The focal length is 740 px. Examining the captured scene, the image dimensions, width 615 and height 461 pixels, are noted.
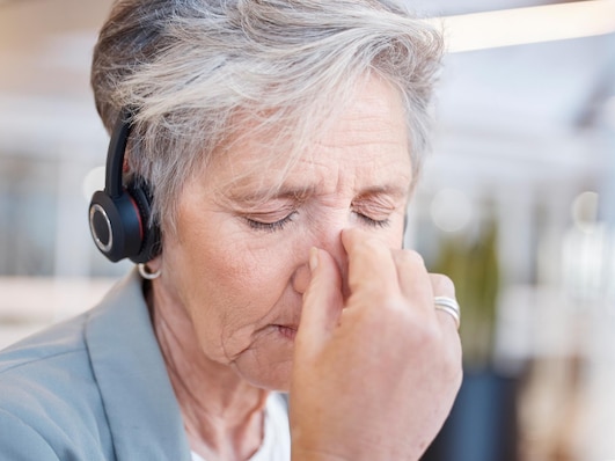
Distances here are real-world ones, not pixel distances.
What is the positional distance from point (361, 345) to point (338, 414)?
8cm

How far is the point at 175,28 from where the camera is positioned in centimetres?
105

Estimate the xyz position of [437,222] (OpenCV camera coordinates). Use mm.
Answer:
(1259, -73, 7126)

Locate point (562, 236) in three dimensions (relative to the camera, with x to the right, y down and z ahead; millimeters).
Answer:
(2198, 55, 6322)

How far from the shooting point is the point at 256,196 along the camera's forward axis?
1022 mm

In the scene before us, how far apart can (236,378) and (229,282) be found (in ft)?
0.90

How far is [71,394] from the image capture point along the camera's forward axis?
1.05 meters

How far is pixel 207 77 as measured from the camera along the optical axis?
103 centimetres

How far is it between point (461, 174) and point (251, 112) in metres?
6.58

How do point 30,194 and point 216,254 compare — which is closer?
point 216,254

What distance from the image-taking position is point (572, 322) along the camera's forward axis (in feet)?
19.9

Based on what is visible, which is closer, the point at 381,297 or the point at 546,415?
the point at 381,297

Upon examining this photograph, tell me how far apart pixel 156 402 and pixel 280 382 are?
188 mm

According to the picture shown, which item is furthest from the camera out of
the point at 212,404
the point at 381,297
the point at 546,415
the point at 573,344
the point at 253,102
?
the point at 573,344

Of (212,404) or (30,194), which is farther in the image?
(30,194)

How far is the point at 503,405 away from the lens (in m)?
3.30

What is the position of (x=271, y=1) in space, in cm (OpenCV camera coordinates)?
(-5, -33, 105)

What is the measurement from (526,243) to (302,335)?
7680 millimetres

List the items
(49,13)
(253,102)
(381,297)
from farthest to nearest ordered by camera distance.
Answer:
(49,13) → (253,102) → (381,297)

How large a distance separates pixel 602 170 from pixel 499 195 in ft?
10.8

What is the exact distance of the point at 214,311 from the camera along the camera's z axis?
1068mm

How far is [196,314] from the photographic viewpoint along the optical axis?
1097 mm

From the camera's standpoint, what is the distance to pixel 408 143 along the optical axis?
1207mm
